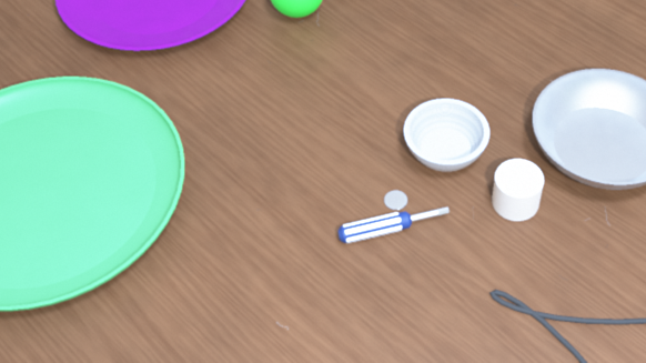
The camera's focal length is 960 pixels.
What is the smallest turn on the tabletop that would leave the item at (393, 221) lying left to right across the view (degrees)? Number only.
13
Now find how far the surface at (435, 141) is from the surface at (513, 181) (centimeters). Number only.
9.8
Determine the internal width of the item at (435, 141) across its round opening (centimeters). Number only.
6.7
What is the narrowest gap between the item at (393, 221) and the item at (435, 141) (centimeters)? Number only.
3.5
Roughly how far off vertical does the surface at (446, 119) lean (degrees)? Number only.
29
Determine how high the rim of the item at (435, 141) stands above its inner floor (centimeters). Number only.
2.4
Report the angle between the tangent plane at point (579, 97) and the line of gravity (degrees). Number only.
44
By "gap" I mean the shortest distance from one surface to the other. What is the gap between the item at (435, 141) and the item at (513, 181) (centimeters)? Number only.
2.4
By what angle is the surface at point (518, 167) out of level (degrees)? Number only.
0
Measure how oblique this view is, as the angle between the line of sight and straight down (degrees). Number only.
37
